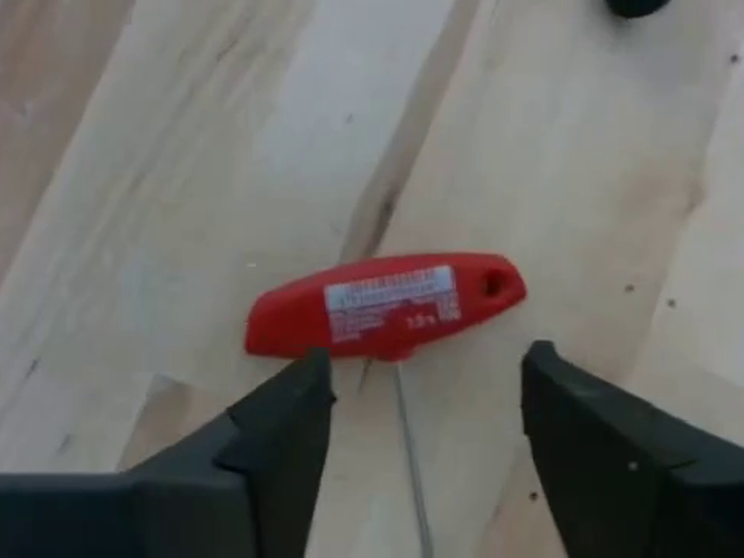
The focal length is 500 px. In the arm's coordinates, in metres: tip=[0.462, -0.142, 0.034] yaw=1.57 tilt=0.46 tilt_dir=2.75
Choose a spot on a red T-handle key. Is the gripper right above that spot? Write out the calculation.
Red T-handle key: pixel (385, 309)
Spot straight below the gripper: (399, 361)
Offset right in the picture: about -0.005 m
Offset up in the picture: about 0.014 m
Picture right, in the arm's axes = (cos(yaw), sin(yaw)) = (cos(1.57), sin(1.57)) = (0.001, 1.000)
Picture up, in the arm's axes = (-sin(yaw), cos(yaw)) = (-1.000, 0.001)
Move = offset right * picture right + offset up * picture up = -0.005 * (0.001, 1.000) + 0.014 * (-1.000, 0.001) = (-0.014, -0.005) m
Target = tip + move = (0.462, -0.142) + (-0.014, -0.005) = (0.448, -0.147) m
Length of the move = sqrt((-0.014)^2 + (-0.005)^2) = 0.015 m
Lined up (within 0.02 m)? 0.015 < 0.02, so yes
